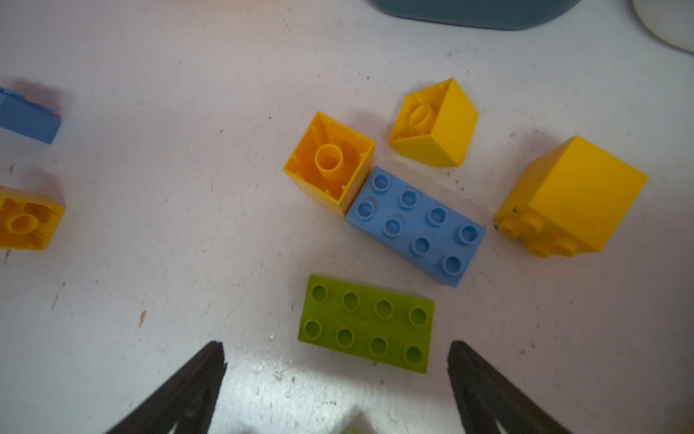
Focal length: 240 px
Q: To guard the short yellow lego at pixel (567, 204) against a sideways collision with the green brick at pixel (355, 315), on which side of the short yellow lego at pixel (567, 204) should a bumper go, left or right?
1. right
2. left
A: 2
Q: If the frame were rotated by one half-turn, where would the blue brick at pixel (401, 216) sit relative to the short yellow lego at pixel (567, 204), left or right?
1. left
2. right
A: 2
